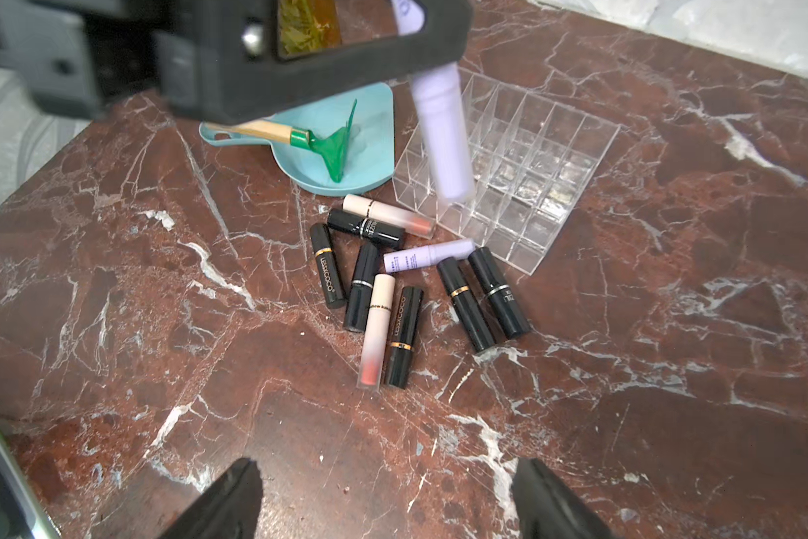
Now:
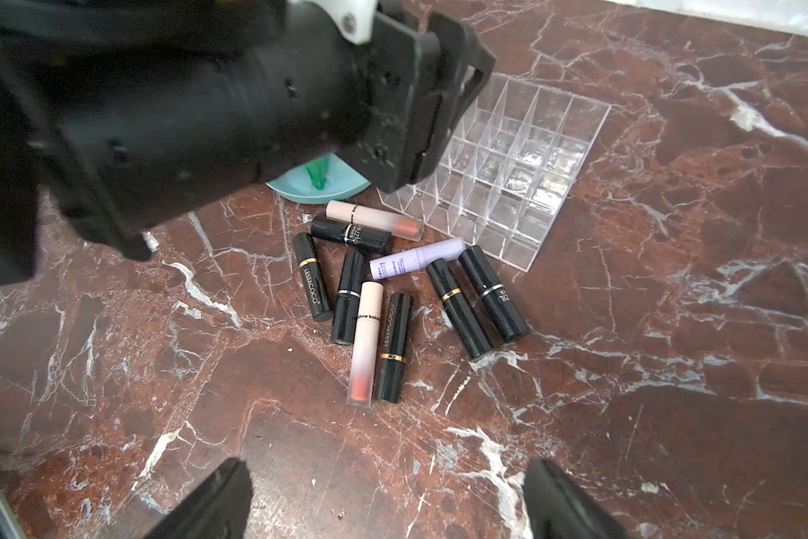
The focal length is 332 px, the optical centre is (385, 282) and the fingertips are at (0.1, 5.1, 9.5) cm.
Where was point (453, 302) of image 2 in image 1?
[461, 299]
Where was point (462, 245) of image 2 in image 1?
[472, 246]
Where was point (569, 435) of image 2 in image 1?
[562, 427]
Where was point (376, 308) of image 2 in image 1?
[387, 299]
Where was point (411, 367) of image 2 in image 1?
[418, 357]
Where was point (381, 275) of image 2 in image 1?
[393, 268]
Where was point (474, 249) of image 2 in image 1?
[483, 250]
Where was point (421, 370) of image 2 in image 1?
[427, 360]
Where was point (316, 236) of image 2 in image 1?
[332, 227]
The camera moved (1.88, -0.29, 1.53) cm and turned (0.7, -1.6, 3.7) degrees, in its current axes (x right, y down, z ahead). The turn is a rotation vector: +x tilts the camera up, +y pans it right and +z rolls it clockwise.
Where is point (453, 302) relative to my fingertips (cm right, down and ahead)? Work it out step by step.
In image 1: (461, 299)
Lens distortion: small
Corrected for the turn = (461, 299) rotated by (-0.7, 1.6, -3.7) degrees = (472, 298)
Disparity in x = 472 − 453 = 19 px
Pixels from centre = 472 − 385 = 87 px
Depth = (focal length × move right − pixels from centre × move ahead) ÷ disparity = (332 × 1.88 − 87 × 1.53) ÷ 19 = (624.16 − 133.11) ÷ 19 = 491.05 ÷ 19 = 25.8 cm
Right of the camera = (x − centre x) × depth ÷ focal length = (453 − 385) × 25.8 ÷ 332 = 5.3 cm
Down from the camera = (y − centre y) × depth ÷ focal length = (302 − 282) × 25.8 ÷ 332 = 1.6 cm
From the fingertips = (right, down, depth) − fingertips = (5.3, 1.6, 25.8) − (0.1, 5.1, 9.5) = (5.2, -3.5, 16.3) cm
Is that point where the fingertips would close? no
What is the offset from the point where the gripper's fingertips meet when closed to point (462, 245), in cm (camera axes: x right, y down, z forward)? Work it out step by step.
In image 1: (472, 246)
Lens distortion: small
Corrected for the turn = (472, 246) rotated by (-0.7, 1.6, -3.7) degrees = (479, 244)
Disparity in x = 479 − 462 = 17 px
Pixels from centre = 479 − 385 = 94 px
Depth = (focal length × move right − pixels from centre × move ahead) ÷ disparity = (332 × 1.88 − 94 × 1.53) ÷ 17 = (624.16 − 143.82) ÷ 17 = 480.34 ÷ 17 = 28.3 cm
Right of the camera ≈ 6.6 cm
Down from the camera ≈ -3.0 cm
From the fingertips = (right, down, depth) − fingertips = (6.6, -3.0, 28.3) − (0.1, 5.1, 9.5) = (6.5, -8.1, 18.8) cm
Is that point where the fingertips would close? no
